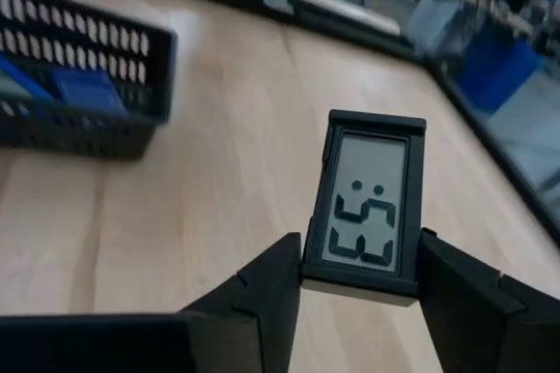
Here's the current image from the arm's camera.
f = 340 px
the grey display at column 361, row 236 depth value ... 3.7 inches
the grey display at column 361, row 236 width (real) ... 0.8 inches
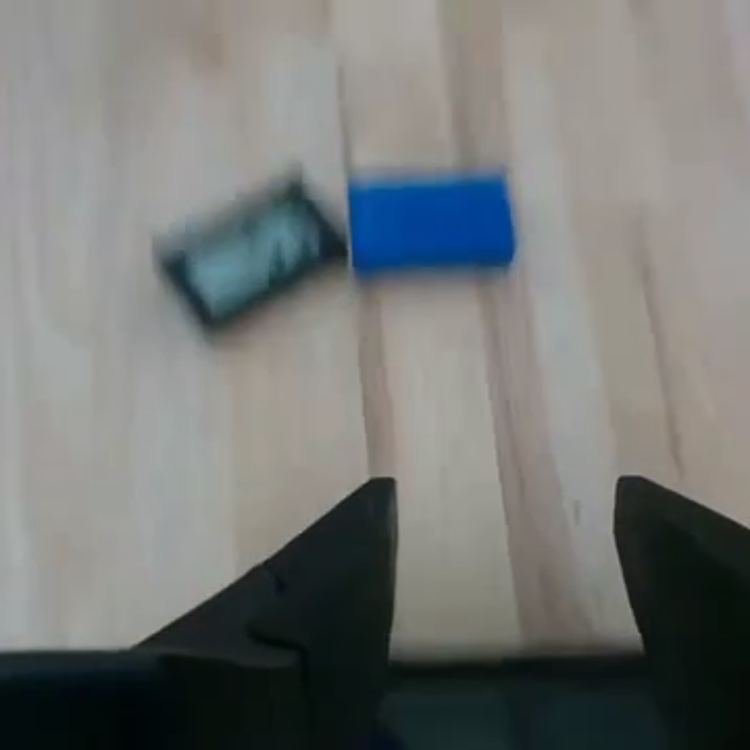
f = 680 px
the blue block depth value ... 10.0 inches
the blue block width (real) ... 1.4 inches
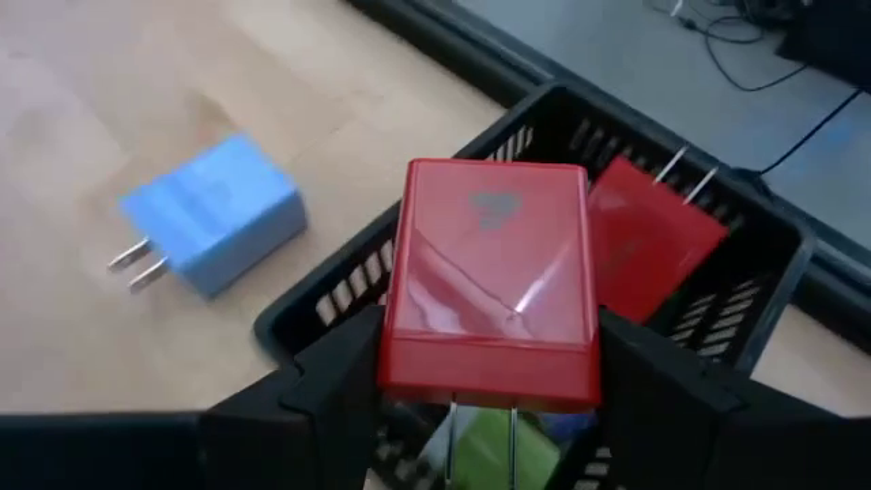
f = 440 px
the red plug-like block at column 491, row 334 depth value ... 3.5 inches
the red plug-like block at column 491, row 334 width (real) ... 1.7 inches
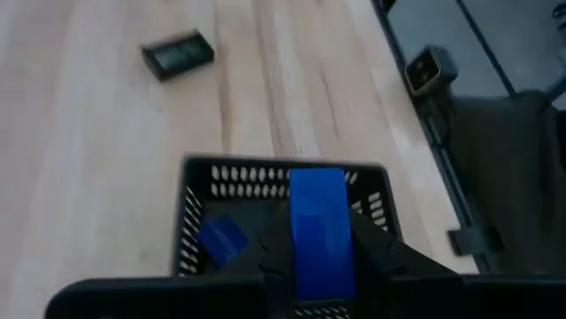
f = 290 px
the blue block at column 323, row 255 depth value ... 2.9 inches
